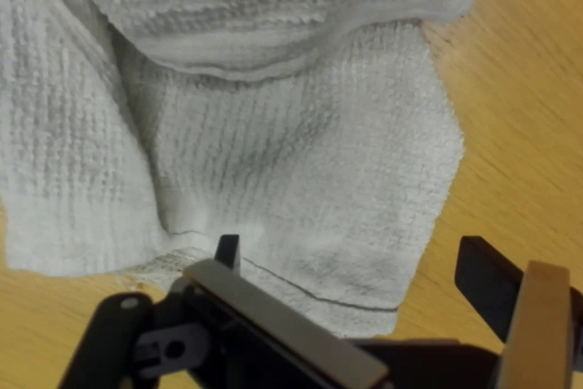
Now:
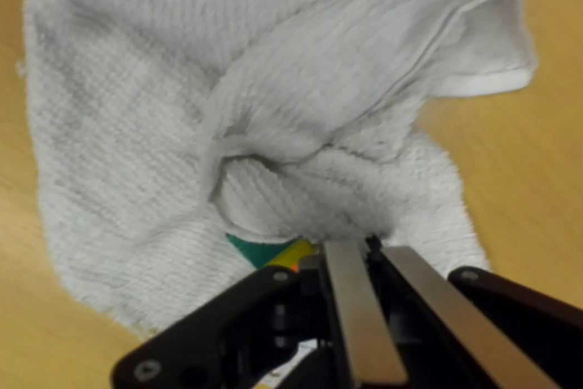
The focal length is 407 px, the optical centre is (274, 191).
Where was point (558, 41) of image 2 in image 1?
out of view
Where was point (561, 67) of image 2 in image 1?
out of view
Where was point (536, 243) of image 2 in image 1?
out of view
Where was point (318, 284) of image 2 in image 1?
on the gripper
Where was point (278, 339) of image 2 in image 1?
on the gripper
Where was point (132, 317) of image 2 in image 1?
hidden
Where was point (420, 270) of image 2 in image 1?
on the gripper
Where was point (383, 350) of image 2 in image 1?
on the gripper
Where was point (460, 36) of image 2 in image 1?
out of view
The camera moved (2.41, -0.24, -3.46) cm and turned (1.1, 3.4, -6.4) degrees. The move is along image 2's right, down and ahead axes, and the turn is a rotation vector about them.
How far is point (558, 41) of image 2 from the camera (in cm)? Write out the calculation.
In image 1: out of view, so can't triangulate
Depth: about 22.7 cm
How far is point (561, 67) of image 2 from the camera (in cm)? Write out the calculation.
In image 1: out of view, so can't triangulate
Depth: about 23.2 cm
